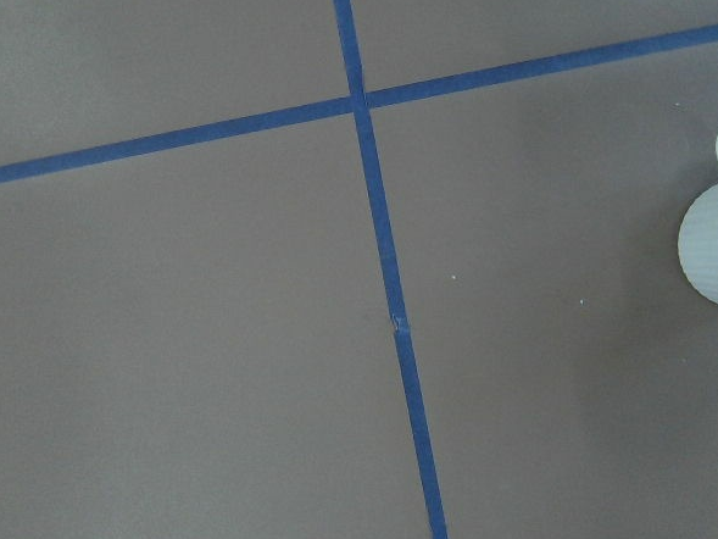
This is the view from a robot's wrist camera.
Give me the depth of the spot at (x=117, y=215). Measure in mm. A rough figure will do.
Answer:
Approximately 353 mm
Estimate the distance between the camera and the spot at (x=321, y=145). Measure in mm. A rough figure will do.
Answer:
Approximately 347 mm
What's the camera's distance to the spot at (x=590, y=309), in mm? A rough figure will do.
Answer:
Approximately 345 mm
